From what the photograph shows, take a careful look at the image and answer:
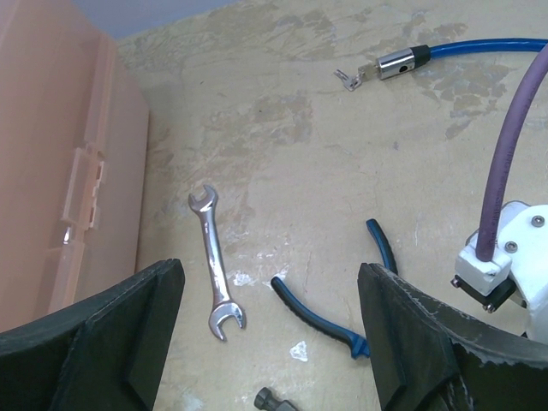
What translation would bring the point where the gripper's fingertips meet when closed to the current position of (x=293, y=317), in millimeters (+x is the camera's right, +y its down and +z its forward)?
(20, 79, 196)

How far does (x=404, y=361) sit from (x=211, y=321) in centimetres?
29.2

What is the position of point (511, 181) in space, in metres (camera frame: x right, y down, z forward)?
(0.230, -0.024, 0.345)

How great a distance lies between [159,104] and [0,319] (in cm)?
34.7

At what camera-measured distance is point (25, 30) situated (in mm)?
312

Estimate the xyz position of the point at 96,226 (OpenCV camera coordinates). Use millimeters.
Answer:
(-155, 18, 326)

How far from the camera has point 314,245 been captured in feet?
1.211

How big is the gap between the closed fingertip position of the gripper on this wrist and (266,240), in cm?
23.8

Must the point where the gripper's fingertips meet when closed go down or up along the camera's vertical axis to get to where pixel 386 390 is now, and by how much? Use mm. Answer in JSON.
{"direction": "down", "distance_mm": 29}

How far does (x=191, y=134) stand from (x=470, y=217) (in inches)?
13.36

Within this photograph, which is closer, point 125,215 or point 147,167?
point 125,215

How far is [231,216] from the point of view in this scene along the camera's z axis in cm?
40.9

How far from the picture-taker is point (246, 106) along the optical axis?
475 mm

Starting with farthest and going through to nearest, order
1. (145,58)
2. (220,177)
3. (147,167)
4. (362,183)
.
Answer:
(145,58) → (147,167) → (220,177) → (362,183)

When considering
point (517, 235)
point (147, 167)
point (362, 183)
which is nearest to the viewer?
point (517, 235)

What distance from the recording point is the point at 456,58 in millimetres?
424

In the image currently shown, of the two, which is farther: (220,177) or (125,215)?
(220,177)

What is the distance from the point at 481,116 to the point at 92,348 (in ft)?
1.379

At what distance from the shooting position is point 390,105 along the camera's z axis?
419mm

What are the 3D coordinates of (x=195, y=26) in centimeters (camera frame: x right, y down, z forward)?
(-12.1, -27.7, 57.5)

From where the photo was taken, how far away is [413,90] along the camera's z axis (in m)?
0.420

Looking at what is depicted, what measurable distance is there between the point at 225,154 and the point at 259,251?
135 millimetres

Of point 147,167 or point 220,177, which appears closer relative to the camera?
point 220,177

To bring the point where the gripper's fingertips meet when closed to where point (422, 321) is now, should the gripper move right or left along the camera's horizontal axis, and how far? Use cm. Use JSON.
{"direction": "right", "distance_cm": 3.6}

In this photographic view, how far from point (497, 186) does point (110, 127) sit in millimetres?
354

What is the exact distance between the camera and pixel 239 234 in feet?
1.301

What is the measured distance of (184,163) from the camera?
460mm
